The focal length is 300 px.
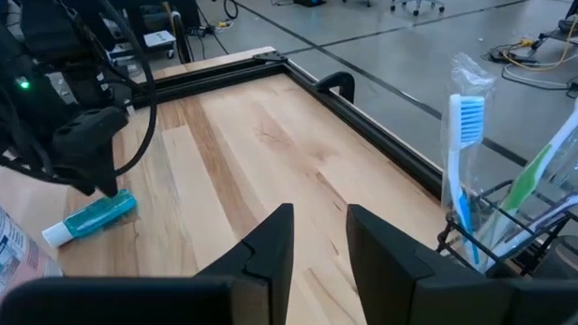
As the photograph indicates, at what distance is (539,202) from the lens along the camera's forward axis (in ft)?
0.65

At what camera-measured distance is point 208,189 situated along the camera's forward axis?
38.4 centimetres

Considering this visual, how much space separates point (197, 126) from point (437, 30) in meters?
3.67

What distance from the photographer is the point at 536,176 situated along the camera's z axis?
19.7 cm

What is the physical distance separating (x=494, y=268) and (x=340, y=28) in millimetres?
3814

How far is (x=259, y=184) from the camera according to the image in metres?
0.39

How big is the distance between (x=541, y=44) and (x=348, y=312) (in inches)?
145.18

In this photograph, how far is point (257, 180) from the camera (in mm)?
393

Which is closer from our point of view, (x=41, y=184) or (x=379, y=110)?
(x=41, y=184)

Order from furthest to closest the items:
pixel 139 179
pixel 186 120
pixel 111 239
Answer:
pixel 186 120 > pixel 139 179 > pixel 111 239

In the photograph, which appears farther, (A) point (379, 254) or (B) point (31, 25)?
(B) point (31, 25)

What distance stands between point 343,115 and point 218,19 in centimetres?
424.6

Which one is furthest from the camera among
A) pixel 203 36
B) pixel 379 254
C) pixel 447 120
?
pixel 203 36

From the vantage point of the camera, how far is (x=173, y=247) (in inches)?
12.57

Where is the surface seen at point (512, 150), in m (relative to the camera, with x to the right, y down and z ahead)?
(1.286, -0.070, 1.727)

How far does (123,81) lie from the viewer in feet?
1.78

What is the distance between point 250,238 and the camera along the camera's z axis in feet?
0.25

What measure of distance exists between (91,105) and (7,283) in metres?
0.44

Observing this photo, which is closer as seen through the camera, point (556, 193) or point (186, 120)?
point (556, 193)

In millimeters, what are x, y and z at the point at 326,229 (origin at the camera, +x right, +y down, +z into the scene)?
(40, 72, 325)

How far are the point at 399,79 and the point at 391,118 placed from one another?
2.091ft

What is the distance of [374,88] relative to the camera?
241.1 centimetres

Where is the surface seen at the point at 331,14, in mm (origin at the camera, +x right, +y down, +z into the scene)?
(565, -1981, 4070)
